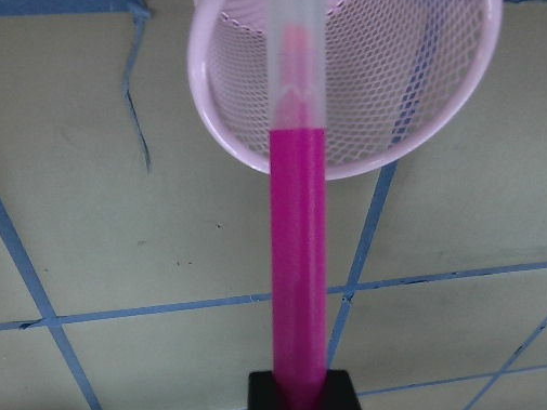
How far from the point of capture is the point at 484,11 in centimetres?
14.3

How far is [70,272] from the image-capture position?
34.2 cm

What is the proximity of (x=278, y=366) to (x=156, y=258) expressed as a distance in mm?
223

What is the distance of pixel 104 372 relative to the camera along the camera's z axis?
0.453 meters

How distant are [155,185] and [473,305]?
1.108ft

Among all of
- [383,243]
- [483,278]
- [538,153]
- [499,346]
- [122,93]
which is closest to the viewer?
[122,93]

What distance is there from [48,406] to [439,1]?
49.4 centimetres

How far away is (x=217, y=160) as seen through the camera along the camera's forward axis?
0.293 m

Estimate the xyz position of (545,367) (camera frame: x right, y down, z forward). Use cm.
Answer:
(34.7, 20.8, 64.5)

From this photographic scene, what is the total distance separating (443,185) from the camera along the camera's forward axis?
0.346 meters

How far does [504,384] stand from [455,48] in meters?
0.631

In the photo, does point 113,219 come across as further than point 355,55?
Yes

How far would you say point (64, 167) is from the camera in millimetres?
276

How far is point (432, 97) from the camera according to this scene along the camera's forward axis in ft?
0.560

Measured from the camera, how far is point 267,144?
0.577ft

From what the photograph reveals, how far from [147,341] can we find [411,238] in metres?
0.235

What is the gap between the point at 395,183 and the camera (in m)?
0.336

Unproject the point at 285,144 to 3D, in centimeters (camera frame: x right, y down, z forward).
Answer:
(0.3, -1.5, 12.9)

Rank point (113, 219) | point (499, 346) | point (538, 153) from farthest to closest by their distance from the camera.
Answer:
1. point (499, 346)
2. point (538, 153)
3. point (113, 219)

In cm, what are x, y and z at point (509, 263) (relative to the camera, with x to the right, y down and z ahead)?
(20.3, 5.1, 43.8)

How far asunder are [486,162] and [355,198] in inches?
3.49

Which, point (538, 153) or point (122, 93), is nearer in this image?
point (122, 93)
